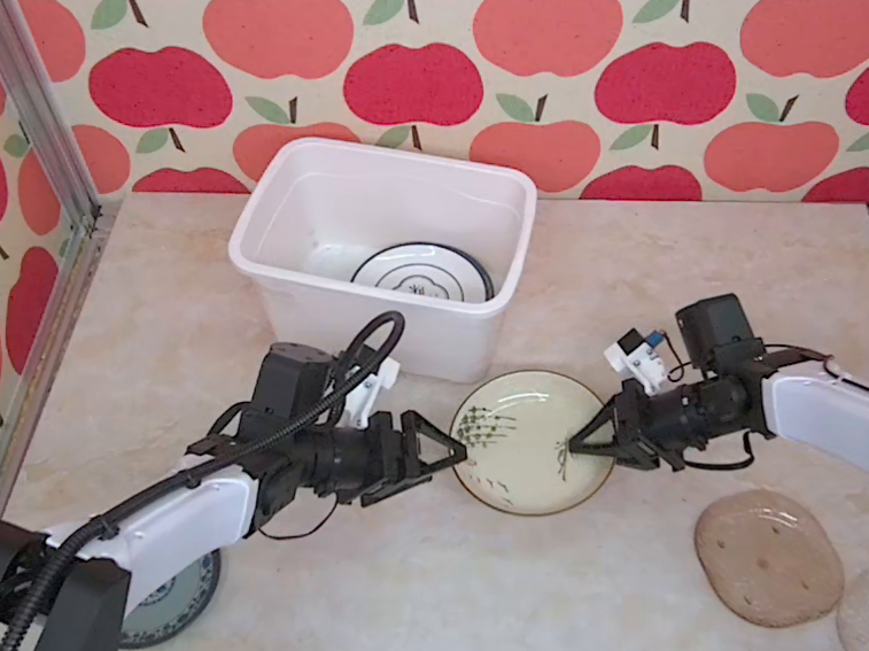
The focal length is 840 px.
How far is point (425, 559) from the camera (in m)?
0.906
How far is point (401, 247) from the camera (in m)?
1.109
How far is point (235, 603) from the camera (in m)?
0.878
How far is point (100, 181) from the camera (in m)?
1.249
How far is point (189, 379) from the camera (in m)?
1.056
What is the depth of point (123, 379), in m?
1.053
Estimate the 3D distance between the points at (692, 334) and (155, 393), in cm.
64.3
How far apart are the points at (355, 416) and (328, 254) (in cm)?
40.8
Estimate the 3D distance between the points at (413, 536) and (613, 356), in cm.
29.2
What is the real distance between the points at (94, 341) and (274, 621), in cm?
45.7
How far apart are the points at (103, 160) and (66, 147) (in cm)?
5.3
